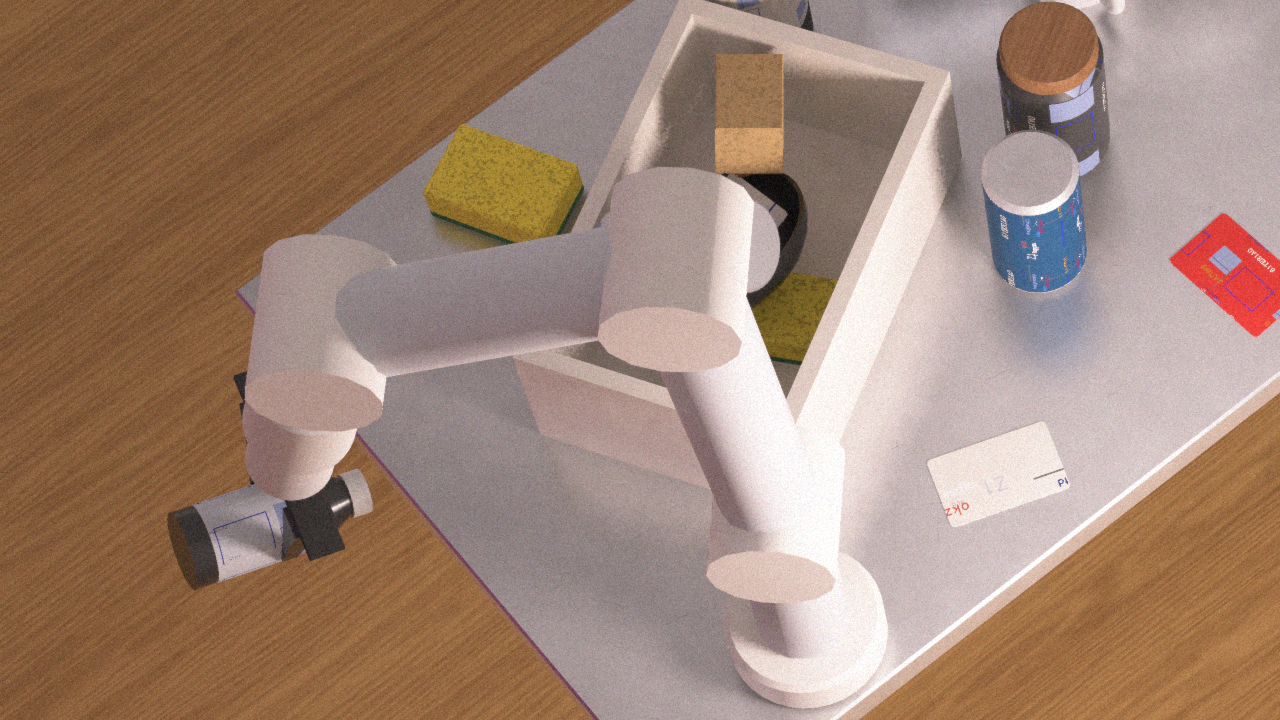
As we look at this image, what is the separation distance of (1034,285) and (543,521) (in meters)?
0.377

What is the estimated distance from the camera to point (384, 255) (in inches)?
100.42

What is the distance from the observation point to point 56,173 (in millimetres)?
4070

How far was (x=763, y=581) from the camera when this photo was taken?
107.87 inches

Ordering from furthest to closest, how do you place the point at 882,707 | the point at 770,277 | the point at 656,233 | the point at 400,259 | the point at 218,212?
the point at 218,212 → the point at 882,707 → the point at 400,259 → the point at 770,277 → the point at 656,233

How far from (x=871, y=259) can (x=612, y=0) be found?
46.88 inches

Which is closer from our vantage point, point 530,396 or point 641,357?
point 641,357

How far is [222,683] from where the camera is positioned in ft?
12.501

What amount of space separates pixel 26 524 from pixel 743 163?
3.769 feet

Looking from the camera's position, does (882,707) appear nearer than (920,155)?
No

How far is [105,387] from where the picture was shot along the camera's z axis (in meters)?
3.960

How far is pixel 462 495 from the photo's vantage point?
3.013 meters

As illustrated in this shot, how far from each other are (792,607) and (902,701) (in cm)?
92.4

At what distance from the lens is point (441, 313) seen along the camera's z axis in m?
2.489

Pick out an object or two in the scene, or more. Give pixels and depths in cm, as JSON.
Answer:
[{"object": "jar", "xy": [1055, 78], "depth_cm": 294.1}, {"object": "card", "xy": [998, 474], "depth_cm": 296.3}]

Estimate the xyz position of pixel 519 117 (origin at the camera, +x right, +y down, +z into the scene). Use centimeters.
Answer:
(-8.7, -17.6, 314.4)

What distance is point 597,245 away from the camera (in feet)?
8.058

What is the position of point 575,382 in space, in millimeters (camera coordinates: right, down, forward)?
(-43, 15, 2914)
